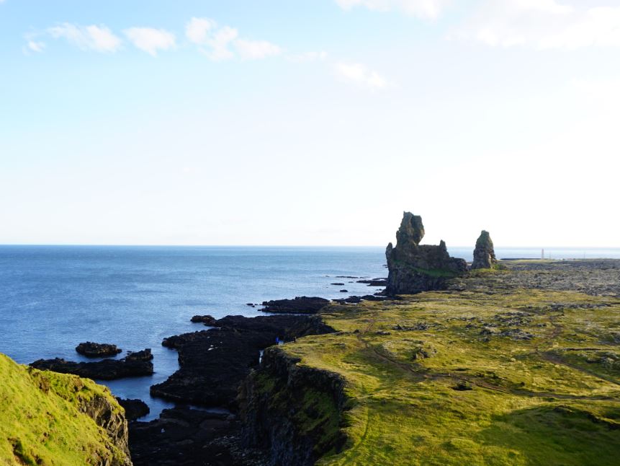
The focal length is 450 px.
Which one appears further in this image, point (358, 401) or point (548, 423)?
point (358, 401)

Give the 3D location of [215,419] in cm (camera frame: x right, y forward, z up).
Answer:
(-1396, 6616, -2770)

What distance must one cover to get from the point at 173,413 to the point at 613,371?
190ft

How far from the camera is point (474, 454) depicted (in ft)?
111

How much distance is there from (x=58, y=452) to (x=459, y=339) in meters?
56.4

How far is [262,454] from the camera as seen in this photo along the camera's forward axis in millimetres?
54154

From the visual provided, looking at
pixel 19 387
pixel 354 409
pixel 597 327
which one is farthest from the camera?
pixel 597 327

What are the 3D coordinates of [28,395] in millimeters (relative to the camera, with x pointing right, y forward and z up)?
(-19286, 30529, -11190)

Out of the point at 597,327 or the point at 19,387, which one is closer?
the point at 19,387

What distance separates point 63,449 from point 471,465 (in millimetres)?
28000

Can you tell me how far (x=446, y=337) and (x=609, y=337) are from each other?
2306cm

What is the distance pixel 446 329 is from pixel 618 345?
23.7 metres

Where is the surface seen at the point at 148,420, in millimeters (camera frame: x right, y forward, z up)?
(-23297, 64438, -27234)

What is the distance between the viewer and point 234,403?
236 feet

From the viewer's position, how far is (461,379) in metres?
50.5

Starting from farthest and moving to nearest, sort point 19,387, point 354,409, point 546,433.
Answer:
point 354,409
point 546,433
point 19,387

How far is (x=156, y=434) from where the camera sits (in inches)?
2319

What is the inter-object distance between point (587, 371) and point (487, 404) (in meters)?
18.1

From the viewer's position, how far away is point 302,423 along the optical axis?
4807 cm

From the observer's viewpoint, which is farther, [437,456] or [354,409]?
[354,409]

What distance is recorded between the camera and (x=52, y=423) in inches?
1200

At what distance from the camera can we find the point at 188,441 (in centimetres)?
5765

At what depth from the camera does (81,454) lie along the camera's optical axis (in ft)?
99.6
